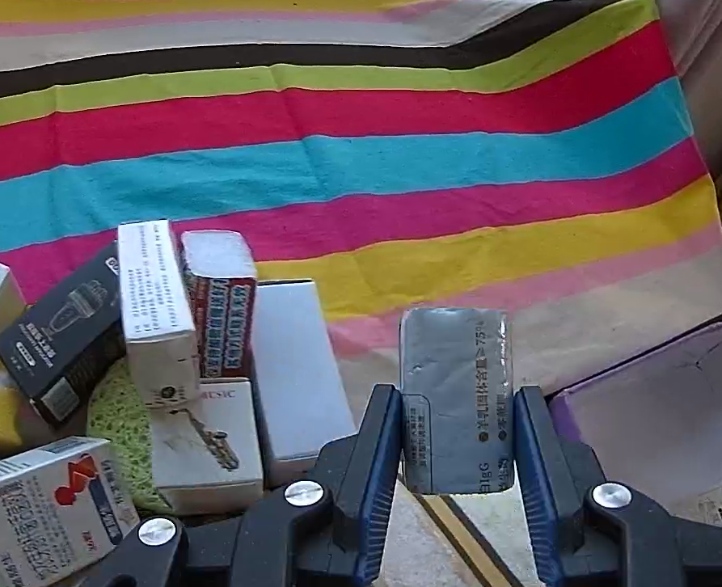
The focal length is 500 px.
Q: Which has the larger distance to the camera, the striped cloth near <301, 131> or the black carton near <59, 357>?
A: That would be the striped cloth.
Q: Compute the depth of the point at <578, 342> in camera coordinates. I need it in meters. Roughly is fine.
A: It's roughly 0.30 meters from the lens.
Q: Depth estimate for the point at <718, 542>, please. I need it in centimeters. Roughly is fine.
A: Roughly 6 centimeters from the viewpoint.
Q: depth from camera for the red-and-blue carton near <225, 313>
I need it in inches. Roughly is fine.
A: Roughly 8 inches.
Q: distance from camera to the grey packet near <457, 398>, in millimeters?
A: The grey packet near <457, 398> sits about 112 millimeters away.
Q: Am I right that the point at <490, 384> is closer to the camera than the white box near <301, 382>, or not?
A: yes
